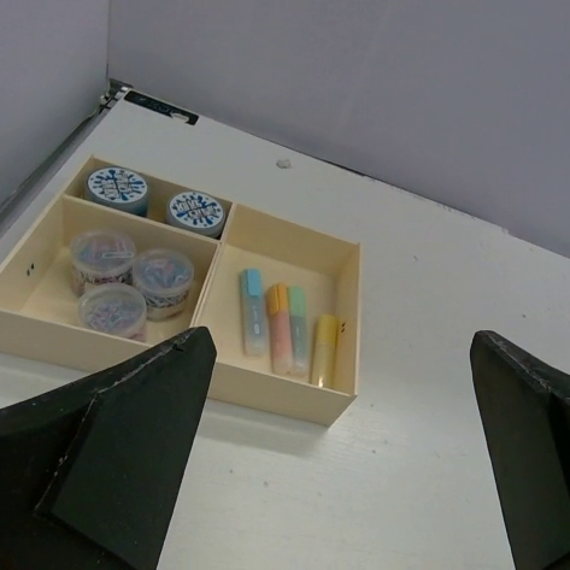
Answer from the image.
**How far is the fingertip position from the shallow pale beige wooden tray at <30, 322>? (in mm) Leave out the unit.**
360

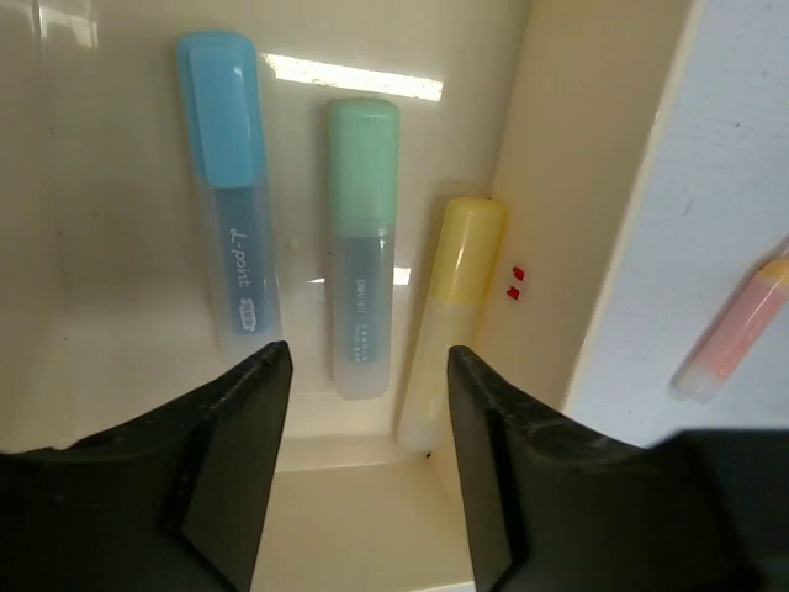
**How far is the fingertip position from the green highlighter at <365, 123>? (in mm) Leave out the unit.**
77

